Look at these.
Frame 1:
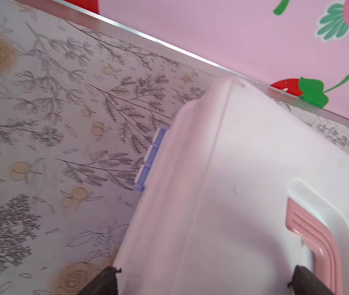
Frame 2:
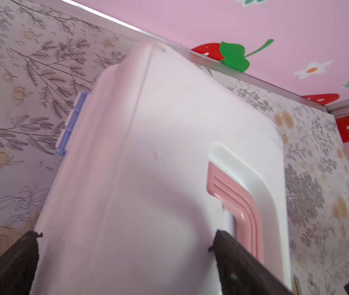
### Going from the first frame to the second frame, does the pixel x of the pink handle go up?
No.

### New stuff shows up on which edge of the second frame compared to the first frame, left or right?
Right.

